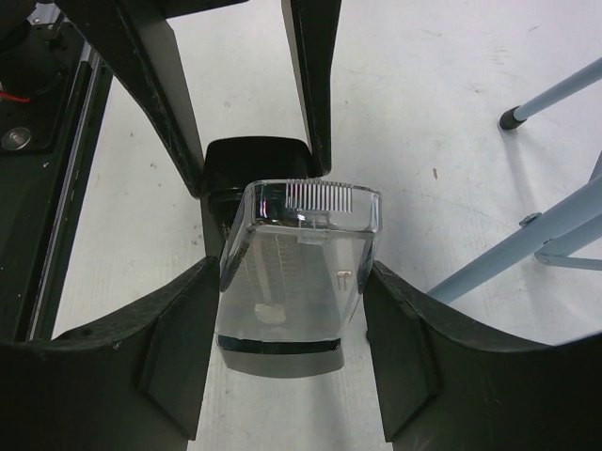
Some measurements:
### what depth is the spot at pixel [219, 256] at
Give it in cm. No need to be exact. Write numbers in words.
fifteen centimetres

### which is deeper the spot at pixel [217, 137] or the spot at pixel [399, 338]
the spot at pixel [217, 137]

### Compute the depth of the spot at pixel [262, 324] in camera coordinates. Give it in cm. No need to be exact. Write numbers in words.
fifteen centimetres

### Would you say the spot at pixel [601, 130] or the spot at pixel [442, 244] is farther from the camera?
the spot at pixel [601, 130]

### Distance of the spot at pixel [403, 180] from camera < 47 centimetres? Reply YES or NO.
YES

